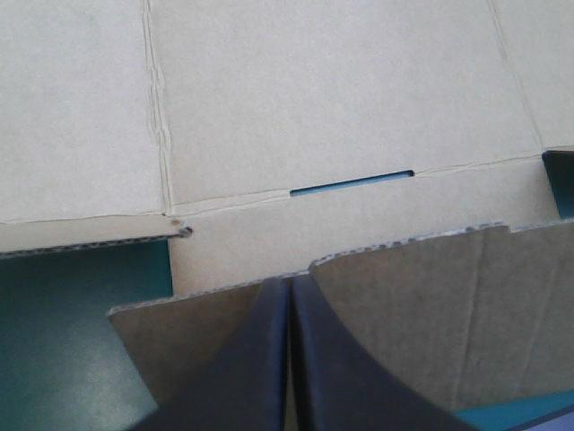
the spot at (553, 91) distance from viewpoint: 22 cm.
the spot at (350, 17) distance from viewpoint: 23 cm.
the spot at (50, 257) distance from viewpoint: 20 cm.
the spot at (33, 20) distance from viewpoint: 23 cm.
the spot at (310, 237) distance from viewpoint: 21 cm.
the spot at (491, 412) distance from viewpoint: 19 cm.
